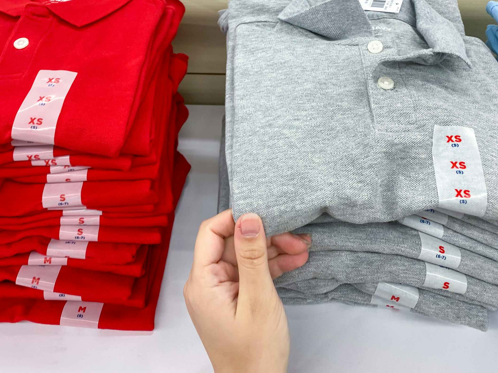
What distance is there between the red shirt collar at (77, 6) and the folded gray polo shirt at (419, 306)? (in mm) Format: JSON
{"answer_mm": 385}
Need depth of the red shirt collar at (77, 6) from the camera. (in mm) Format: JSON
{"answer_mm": 447}
